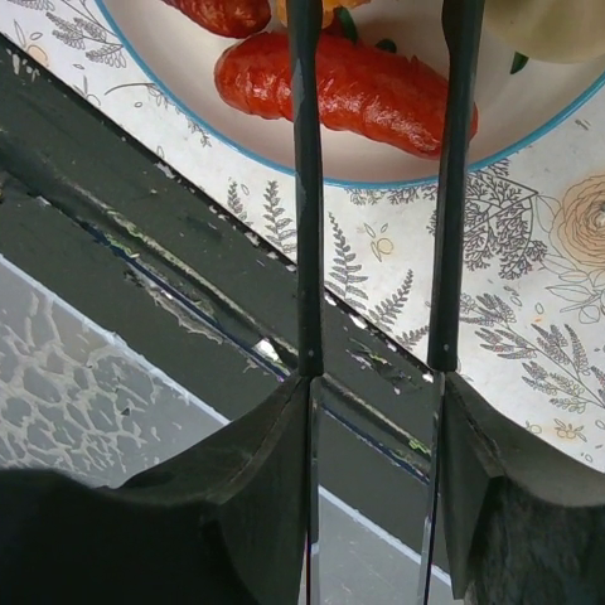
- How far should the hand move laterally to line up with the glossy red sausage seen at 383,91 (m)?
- right by 0.002 m
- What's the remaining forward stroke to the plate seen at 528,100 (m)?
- ~0.086 m
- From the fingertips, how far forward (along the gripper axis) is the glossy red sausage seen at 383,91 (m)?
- ~0.079 m
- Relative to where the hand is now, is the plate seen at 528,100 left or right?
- right
